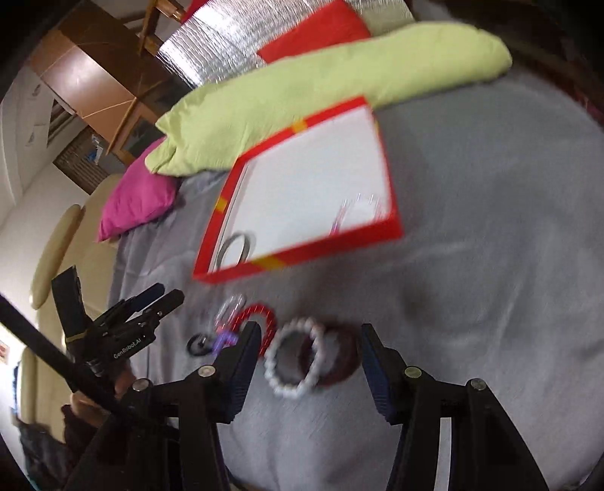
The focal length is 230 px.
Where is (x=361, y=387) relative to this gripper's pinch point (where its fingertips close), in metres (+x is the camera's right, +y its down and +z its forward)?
(0.038, 0.048, 0.014)

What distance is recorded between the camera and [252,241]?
28.7 cm

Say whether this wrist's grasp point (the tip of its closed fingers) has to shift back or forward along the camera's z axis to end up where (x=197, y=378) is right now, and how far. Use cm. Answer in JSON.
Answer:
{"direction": "back", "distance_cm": 5.3}

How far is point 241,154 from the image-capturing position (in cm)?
40.5

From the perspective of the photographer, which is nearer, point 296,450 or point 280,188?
point 296,450

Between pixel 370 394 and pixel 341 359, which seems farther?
pixel 341 359

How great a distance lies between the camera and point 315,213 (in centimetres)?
24.3

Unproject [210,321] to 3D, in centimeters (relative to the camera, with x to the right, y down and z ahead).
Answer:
(-11.9, 6.8, 26.8)

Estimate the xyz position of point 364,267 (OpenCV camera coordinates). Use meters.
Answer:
(0.048, 0.001, 0.185)

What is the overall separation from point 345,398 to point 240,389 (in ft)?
0.309

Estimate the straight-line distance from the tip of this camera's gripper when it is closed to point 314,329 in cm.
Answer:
4.2

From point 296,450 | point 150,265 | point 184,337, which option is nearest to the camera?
point 296,450

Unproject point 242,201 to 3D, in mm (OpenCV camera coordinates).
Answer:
(-103, -106, 360)

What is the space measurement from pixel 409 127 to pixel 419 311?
23.6 cm

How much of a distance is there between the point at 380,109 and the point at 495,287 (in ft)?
1.029

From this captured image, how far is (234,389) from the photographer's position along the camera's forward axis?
7.8cm

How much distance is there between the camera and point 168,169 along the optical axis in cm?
51.3

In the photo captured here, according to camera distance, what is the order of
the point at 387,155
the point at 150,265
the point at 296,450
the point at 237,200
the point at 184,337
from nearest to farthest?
the point at 296,450
the point at 387,155
the point at 184,337
the point at 237,200
the point at 150,265

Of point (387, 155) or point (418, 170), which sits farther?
point (387, 155)

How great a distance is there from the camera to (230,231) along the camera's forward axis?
1.106 feet

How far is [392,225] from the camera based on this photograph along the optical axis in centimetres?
16.5

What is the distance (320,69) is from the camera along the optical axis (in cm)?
28.6

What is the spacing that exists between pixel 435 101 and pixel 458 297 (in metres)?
0.300

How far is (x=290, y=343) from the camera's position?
7.49 inches

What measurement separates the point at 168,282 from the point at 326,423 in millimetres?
397

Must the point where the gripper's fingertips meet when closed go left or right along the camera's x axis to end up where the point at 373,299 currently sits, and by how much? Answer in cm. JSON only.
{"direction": "right", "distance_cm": 5.0}

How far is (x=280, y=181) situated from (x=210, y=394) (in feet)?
0.980
